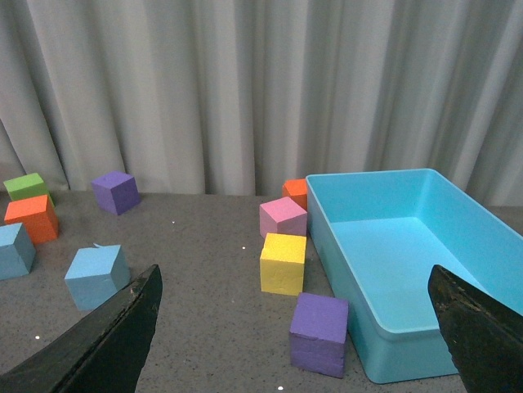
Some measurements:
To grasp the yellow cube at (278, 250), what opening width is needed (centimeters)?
5.8 centimeters
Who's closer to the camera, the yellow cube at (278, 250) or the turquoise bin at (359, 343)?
the turquoise bin
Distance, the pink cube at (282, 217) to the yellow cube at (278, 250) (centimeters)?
8.5 centimeters
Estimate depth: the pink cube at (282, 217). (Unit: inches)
20.0 inches
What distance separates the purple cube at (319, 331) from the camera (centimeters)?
33.2 centimeters
